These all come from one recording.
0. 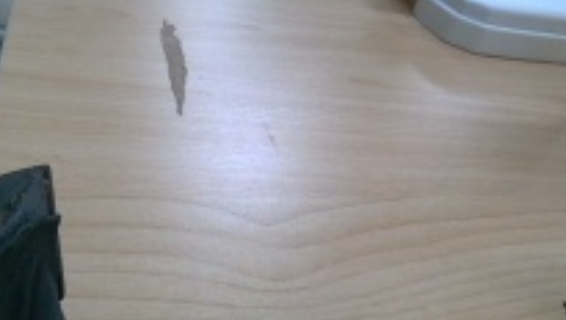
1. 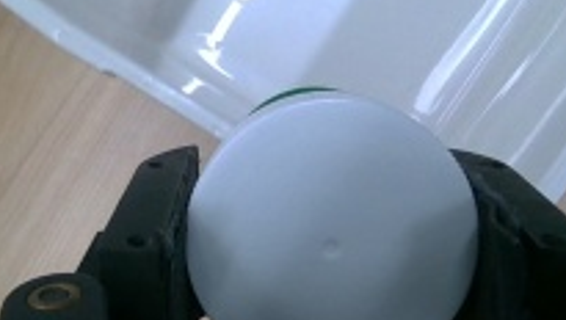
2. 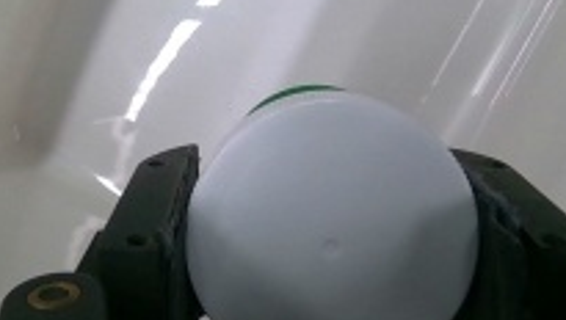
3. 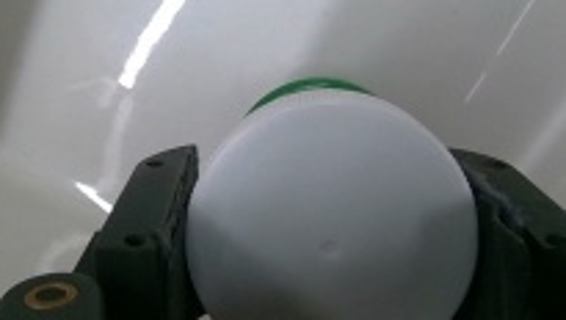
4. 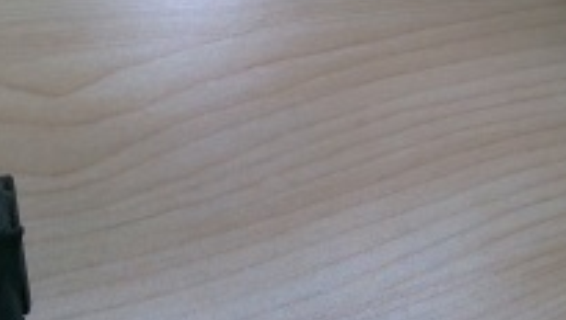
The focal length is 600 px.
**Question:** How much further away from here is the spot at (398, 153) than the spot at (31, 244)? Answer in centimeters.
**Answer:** Around 3.5 cm

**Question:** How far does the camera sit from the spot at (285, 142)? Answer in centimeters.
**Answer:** Around 15.2 cm

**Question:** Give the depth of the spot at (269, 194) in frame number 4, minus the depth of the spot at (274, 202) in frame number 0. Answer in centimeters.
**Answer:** -6.7 cm

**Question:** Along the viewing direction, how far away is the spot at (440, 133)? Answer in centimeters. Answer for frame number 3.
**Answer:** Around 14.9 cm

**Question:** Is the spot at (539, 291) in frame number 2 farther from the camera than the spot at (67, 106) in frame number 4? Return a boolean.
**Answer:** False

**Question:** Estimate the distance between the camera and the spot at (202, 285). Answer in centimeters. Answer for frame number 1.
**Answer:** Around 8.9 cm

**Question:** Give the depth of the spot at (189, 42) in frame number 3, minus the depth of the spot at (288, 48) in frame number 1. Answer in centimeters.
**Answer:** -14.4 cm

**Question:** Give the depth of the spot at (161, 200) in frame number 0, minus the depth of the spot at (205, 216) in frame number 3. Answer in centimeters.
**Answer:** 10.7 cm

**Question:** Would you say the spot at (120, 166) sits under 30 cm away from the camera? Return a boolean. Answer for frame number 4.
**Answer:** True

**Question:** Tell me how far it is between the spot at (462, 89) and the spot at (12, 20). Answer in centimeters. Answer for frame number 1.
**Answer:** Around 22.4 cm

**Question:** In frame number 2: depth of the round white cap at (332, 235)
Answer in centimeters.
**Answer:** Around 8.6 cm

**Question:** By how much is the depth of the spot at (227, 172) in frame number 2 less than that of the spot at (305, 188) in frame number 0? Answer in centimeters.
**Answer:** 13.1 cm

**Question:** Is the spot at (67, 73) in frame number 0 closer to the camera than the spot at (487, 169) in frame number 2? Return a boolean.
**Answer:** False

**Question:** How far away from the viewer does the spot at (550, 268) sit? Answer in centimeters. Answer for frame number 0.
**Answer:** Around 21.3 cm

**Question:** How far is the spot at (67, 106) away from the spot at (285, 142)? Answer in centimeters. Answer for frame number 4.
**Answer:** Around 5.5 cm

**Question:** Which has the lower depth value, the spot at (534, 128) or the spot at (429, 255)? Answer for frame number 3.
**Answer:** The spot at (429, 255)

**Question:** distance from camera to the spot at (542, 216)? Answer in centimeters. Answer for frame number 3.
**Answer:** Around 8.2 cm

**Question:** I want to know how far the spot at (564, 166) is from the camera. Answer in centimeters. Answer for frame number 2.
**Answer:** Around 21.2 cm

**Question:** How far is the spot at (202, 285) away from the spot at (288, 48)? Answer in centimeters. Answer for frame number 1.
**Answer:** Around 21.5 cm

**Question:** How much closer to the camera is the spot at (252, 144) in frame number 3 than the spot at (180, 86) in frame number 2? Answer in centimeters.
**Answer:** 12.6 cm

